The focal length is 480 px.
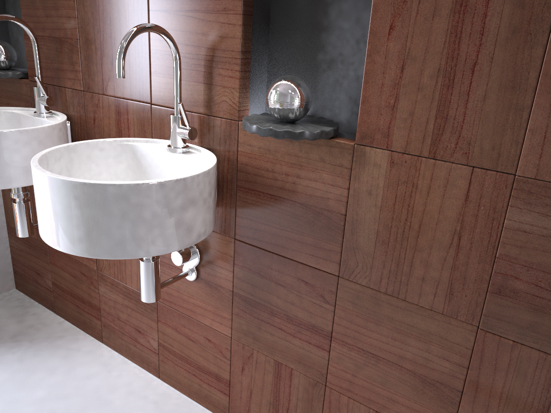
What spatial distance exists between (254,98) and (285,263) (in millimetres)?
426

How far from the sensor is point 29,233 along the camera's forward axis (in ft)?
5.31

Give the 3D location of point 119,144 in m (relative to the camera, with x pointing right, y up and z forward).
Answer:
(-0.42, 0.17, 1.30)

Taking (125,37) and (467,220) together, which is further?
(125,37)

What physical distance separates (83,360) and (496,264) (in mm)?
1468

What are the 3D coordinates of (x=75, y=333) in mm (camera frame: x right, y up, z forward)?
(-793, -501, 1887)

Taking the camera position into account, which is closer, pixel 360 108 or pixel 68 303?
pixel 360 108

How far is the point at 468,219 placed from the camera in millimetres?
912

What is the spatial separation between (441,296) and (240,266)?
540 mm

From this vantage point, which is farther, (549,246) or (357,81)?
(357,81)

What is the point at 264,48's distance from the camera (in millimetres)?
1197

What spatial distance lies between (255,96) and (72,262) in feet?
3.46

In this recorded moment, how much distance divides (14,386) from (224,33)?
52.9 inches

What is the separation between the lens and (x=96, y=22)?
1387 mm

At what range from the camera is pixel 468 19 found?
826 millimetres

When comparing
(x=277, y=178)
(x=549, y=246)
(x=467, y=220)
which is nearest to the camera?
(x=549, y=246)

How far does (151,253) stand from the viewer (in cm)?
101

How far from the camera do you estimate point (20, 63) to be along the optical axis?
1.89 metres

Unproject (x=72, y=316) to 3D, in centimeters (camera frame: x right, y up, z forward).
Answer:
(-82, -44, 192)

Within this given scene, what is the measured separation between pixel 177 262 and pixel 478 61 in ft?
3.01

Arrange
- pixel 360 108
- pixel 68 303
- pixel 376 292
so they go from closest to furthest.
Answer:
pixel 360 108
pixel 376 292
pixel 68 303

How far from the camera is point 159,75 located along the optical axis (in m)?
1.29

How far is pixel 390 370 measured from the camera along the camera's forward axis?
1102mm
